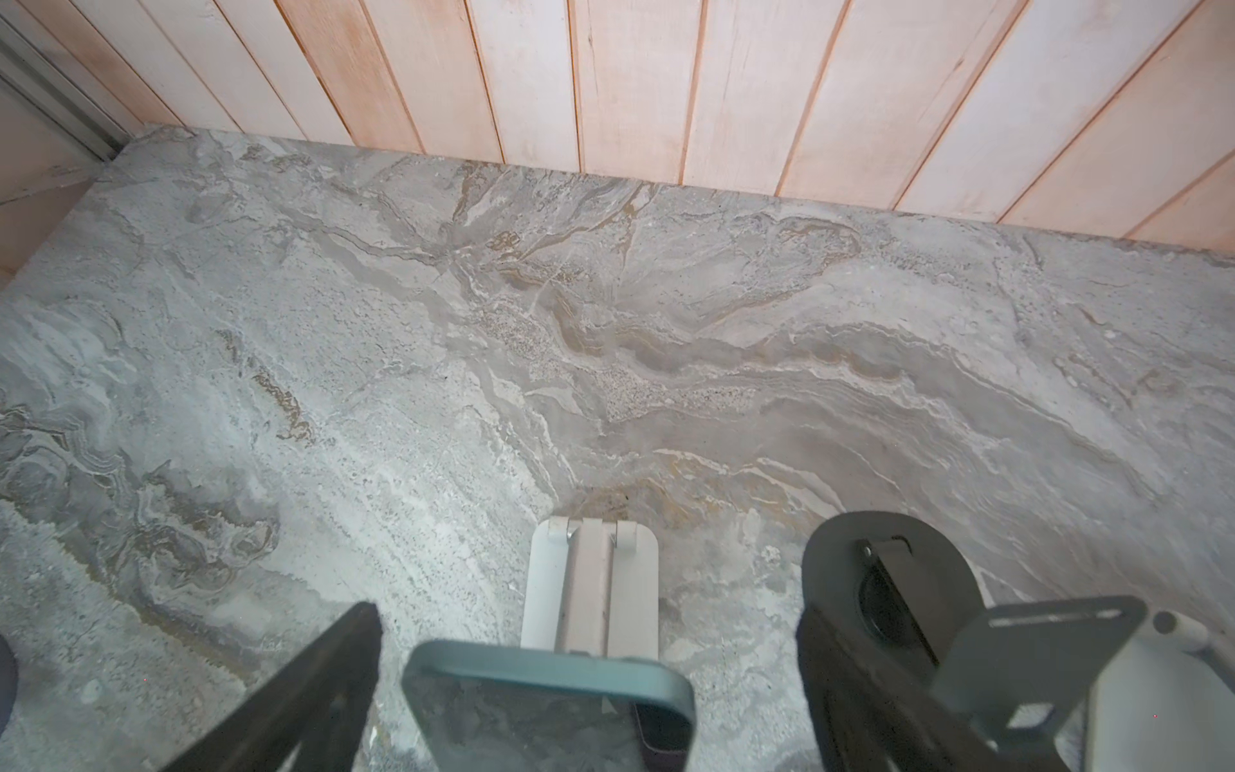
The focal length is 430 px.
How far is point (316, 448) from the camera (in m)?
0.27
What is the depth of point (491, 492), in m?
0.25
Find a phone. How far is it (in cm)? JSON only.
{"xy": [512, 709], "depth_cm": 10.2}
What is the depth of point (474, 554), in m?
0.24
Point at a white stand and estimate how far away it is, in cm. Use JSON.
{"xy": [594, 564], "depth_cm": 19.8}
